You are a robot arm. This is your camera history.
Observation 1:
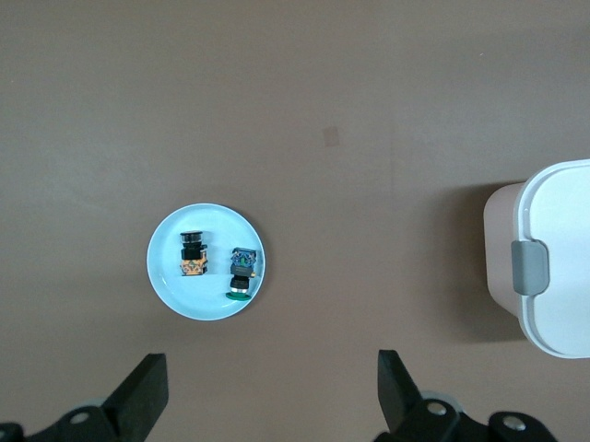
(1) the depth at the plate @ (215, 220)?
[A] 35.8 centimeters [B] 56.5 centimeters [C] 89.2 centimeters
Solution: [B] 56.5 centimeters
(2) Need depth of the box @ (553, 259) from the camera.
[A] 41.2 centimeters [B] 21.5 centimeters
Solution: [A] 41.2 centimeters
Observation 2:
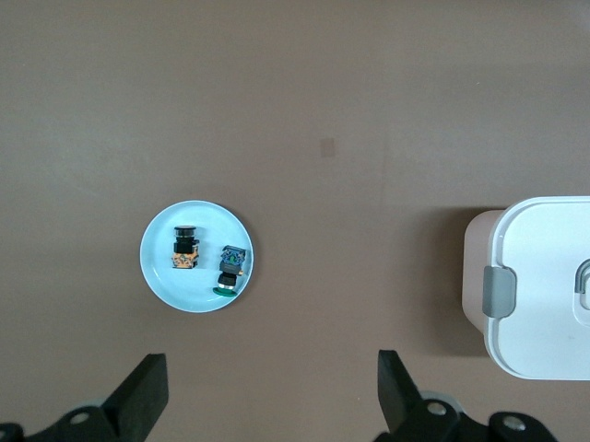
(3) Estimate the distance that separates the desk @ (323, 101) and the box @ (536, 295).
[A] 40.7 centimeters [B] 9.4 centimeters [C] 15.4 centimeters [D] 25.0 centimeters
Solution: [A] 40.7 centimeters
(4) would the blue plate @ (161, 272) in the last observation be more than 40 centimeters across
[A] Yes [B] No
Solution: [B] No
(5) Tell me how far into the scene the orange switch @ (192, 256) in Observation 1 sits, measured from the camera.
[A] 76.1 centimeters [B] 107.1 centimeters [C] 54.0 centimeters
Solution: [C] 54.0 centimeters
